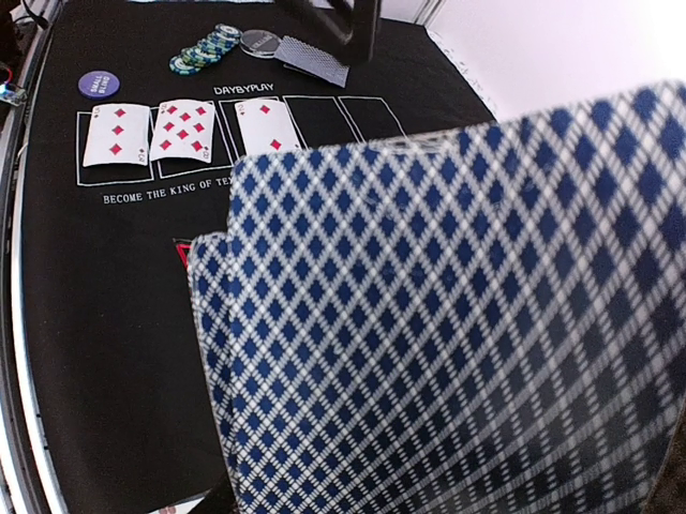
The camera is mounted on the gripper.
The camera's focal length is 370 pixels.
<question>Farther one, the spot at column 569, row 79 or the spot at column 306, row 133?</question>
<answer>The spot at column 569, row 79 sits farther back.</answer>
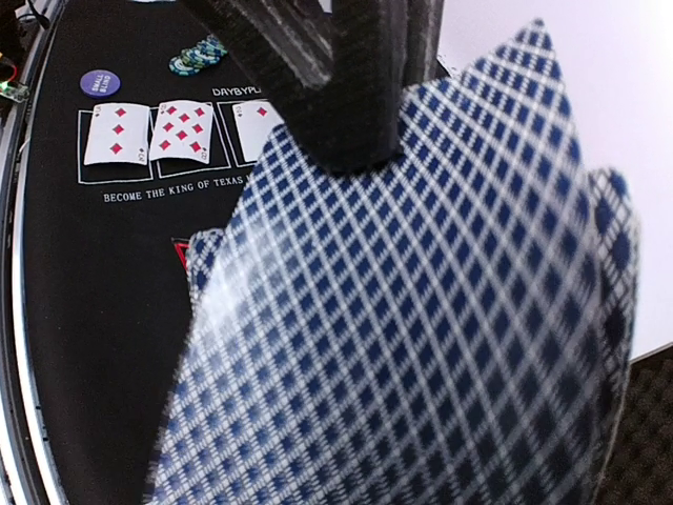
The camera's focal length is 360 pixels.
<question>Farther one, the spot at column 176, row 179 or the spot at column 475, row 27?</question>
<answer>The spot at column 475, row 27 sits farther back.</answer>
